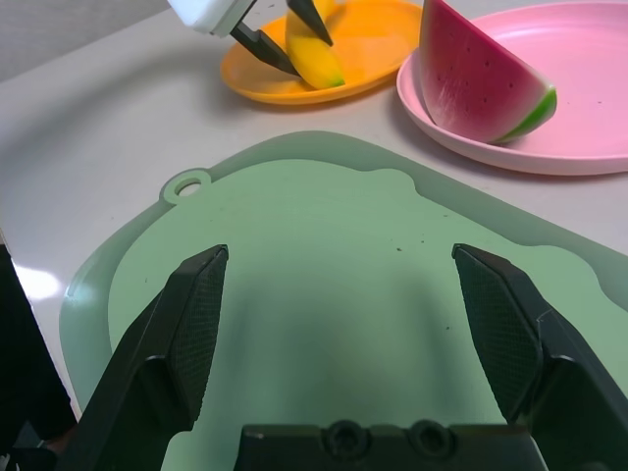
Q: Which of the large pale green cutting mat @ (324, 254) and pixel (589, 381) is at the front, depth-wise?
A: pixel (589, 381)
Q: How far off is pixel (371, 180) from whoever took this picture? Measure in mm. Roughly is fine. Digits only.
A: 226
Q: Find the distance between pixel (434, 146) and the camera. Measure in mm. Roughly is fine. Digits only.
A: 239
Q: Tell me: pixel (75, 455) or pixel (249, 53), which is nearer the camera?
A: pixel (75, 455)
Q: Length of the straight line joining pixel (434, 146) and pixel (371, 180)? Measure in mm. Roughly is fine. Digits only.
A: 49
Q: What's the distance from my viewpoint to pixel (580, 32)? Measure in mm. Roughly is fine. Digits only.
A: 283
